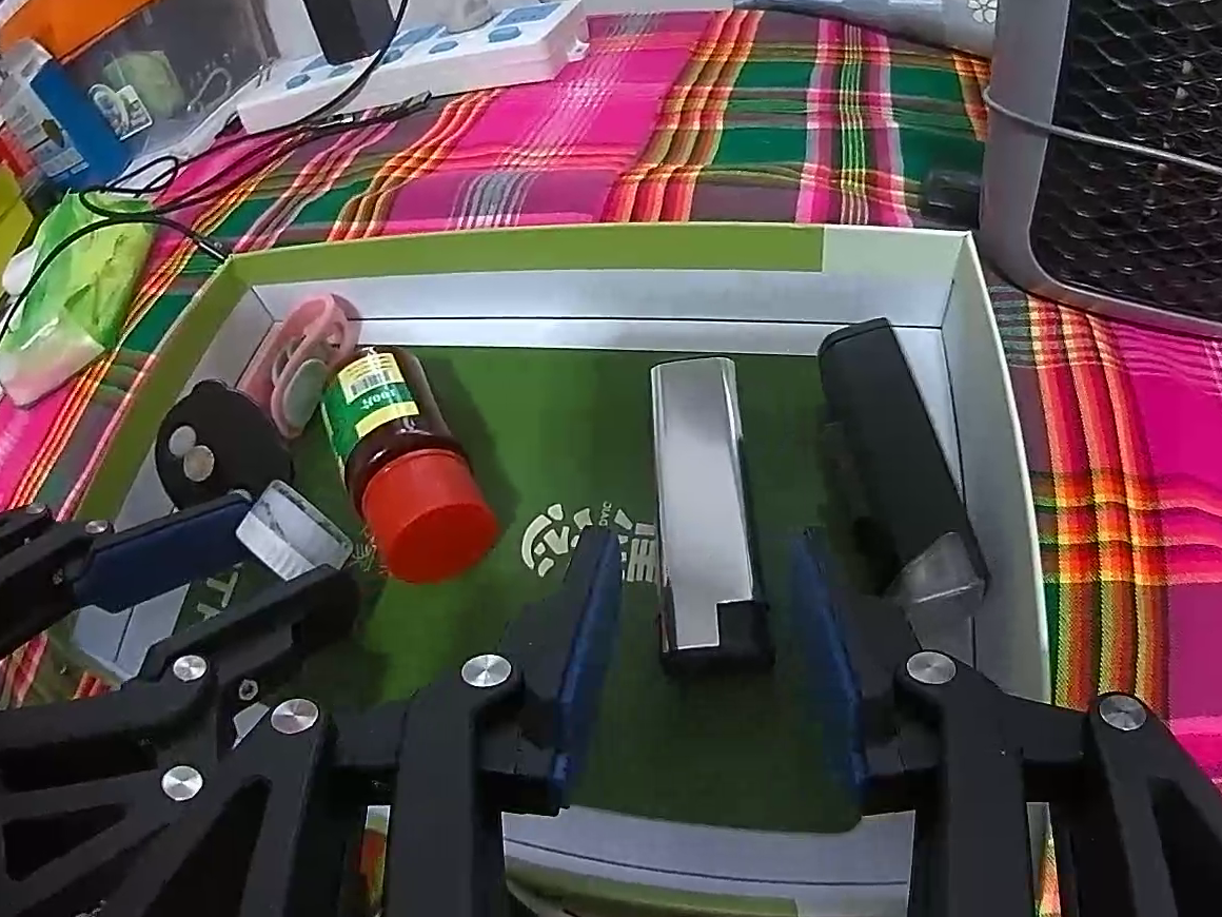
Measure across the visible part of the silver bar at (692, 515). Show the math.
Real size ~ 1.9 cm
Endpoints: (657, 518), (746, 512)
Size in pixels = sqrt((746 - 657)**2 + (518 - 512)**2) = 89 px
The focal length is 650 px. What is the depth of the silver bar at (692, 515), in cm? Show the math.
Distance from the camera = focal length * real size / size in pixels = 650 * 1.9 / 89 = 13.9 cm
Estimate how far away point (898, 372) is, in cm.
13.4
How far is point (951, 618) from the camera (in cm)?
11.6
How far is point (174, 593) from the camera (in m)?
0.139
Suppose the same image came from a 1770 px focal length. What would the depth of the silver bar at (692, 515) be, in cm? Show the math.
Distance from the camera = focal length * real size / size in pixels = 1770 * 1.9 / 89 = 37.8 cm
